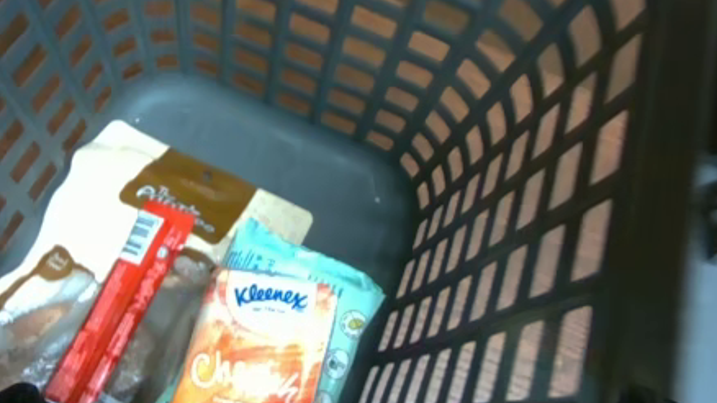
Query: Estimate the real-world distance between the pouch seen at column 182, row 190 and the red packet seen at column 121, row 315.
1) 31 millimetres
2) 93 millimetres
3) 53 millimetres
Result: 2)
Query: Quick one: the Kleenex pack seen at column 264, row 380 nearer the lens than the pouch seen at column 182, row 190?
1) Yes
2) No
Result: 1)
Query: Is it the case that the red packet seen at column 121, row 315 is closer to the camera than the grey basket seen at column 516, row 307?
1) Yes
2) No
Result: 2)
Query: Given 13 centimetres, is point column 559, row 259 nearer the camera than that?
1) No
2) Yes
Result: 1)
